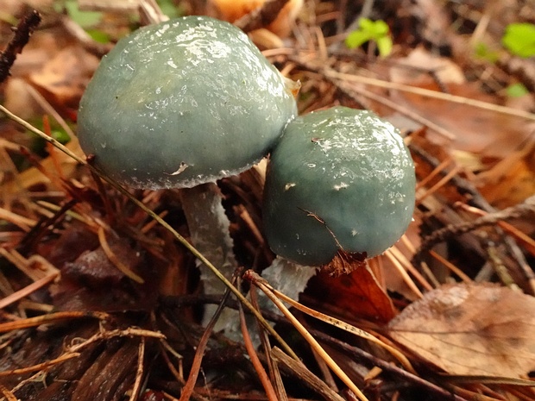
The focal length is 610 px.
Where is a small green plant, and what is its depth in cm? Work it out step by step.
Location: (371, 35)
Edge pixels: (350, 33), (391, 39)
Size in the image = √((391 - 350)² + (39 - 33)²) = 41 px
Physical size ≈ 1.4 cm
Depth = focal length · physical size / size in the image = 610 · 1.4 / 41 = 20.8 cm
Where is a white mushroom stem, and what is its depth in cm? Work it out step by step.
Location: (223, 256)
Edge pixels: (182, 189), (273, 311)
Size in the image = √((273 - 182)² + (311 - 189)²) = 152 px
Physical size ≈ 3.2 cm
Depth = focal length · physical size / size in the image = 610 · 3.2 / 152 = 12.8 cm
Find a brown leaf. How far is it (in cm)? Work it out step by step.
Location: (354, 294)
Edge pixels: (311, 279), (394, 310)
Size in the image = √((394 - 311)² + (310 - 279)²) = 89 px
Physical size ≈ 1.8 cm
Depth = focal length · physical size / size in the image = 610 · 1.8 / 89 = 12.3 cm
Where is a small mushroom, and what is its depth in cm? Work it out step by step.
Location: (186, 117)
Edge pixels: (166, 21), (223, 319)
Size in the image = √((223 - 166)² + (319 - 21)²) = 303 px
Physical size ≈ 5.2 cm
Depth = focal length · physical size / size in the image = 610 · 5.2 / 303 = 10.5 cm
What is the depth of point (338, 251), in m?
0.106
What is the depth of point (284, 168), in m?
0.108
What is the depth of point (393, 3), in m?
0.243
